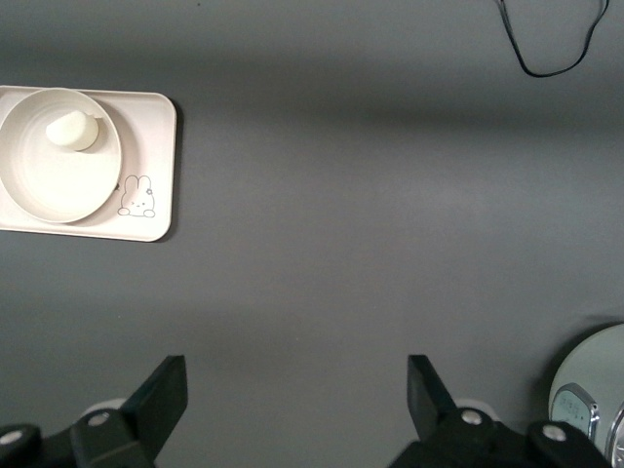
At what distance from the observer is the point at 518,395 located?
54.7 centimetres

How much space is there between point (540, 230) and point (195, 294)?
514mm

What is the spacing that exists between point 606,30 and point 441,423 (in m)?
0.640

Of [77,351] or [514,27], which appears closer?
[514,27]

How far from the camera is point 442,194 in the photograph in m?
0.540

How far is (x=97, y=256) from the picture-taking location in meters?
0.585

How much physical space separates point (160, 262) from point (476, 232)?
0.472 m

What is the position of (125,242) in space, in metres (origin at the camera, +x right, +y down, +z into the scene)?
(-0.293, 0.011, 0.580)

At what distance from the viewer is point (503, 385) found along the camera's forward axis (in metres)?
0.547

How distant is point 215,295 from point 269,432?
0.227 meters

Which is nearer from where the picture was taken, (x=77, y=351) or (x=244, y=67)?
(x=244, y=67)

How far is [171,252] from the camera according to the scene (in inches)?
22.65

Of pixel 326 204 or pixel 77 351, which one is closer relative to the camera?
pixel 326 204

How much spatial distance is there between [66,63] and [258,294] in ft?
1.516

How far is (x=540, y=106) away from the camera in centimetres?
52.4

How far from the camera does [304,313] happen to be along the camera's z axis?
56.4 centimetres

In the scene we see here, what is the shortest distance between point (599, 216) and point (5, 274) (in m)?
0.902

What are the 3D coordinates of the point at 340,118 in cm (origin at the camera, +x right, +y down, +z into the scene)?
(3.8, -16.9, 54.6)

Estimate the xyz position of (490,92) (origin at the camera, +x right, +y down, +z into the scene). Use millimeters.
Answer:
(249, -202, 528)

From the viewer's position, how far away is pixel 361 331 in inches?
22.01

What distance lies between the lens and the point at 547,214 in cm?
53.0
